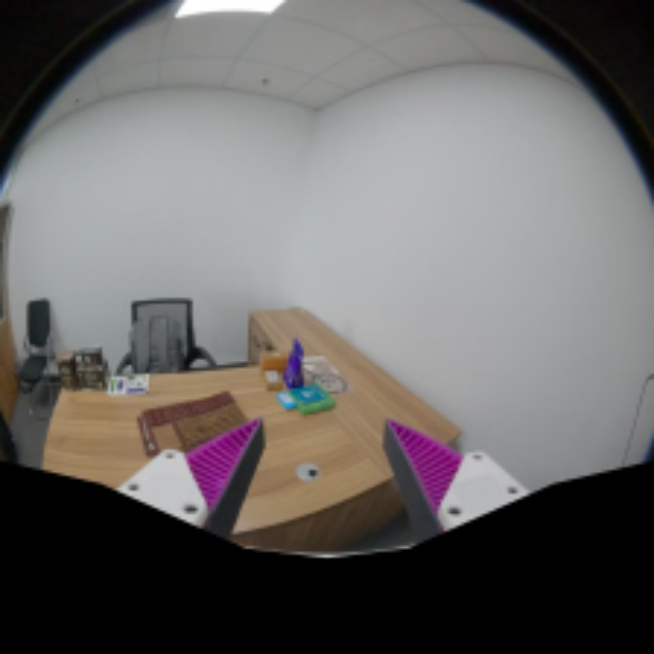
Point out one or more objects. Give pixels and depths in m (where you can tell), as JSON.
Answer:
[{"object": "wooden desk", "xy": [118, 439]}, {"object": "dark purple towel", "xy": [182, 427], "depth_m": 0.660}, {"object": "blue bottle", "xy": [293, 366], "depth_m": 1.010}, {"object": "black office chair", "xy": [191, 331], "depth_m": 1.418}]

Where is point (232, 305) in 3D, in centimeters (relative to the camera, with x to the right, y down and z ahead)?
(-82.2, -18.1, 209.9)

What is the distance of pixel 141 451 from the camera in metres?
0.53

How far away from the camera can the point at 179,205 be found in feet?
5.10

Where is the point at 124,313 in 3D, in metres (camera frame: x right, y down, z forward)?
(-1.640, -0.098, 1.563)

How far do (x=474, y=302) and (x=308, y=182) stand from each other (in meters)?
1.71

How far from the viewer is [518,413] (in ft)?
2.45

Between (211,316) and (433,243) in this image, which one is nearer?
(433,243)

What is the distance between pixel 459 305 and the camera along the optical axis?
0.98 metres

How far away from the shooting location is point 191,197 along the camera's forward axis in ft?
5.18

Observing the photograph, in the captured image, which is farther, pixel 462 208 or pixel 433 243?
pixel 433 243

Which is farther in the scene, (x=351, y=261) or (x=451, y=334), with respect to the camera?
(x=351, y=261)

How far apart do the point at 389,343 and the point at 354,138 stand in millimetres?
1402

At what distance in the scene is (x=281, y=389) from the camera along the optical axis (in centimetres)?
100.6

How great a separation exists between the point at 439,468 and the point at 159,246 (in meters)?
2.12

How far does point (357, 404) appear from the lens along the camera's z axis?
1006 millimetres

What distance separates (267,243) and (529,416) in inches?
85.87

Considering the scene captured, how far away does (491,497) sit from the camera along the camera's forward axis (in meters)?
0.06
